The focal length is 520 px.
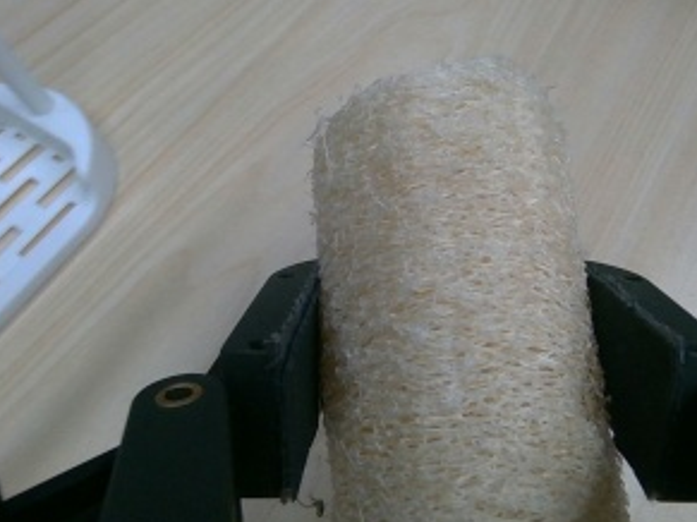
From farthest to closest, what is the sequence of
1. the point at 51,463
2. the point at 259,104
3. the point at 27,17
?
the point at 27,17 > the point at 259,104 > the point at 51,463

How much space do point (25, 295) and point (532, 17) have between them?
20.9 centimetres

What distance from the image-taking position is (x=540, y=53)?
200 millimetres

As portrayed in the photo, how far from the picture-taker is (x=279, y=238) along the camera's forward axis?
0.565 ft

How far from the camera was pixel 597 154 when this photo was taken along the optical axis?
179 mm

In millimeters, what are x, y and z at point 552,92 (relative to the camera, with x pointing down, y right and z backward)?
(-65, 78, -192)

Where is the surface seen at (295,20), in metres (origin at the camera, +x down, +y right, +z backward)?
(-0.097, -0.020, -0.213)

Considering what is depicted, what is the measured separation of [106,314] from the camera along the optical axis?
0.541 ft

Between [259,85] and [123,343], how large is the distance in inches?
4.08

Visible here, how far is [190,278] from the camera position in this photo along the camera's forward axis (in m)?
0.168

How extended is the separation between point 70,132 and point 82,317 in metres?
0.059

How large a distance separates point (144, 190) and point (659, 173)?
179 mm

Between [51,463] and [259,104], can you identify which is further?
[259,104]

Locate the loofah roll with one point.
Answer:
(451,329)

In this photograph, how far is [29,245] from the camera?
17.4 centimetres

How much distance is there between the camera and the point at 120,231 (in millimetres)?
177

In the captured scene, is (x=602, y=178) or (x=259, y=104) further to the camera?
(x=259, y=104)

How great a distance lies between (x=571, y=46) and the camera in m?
0.201
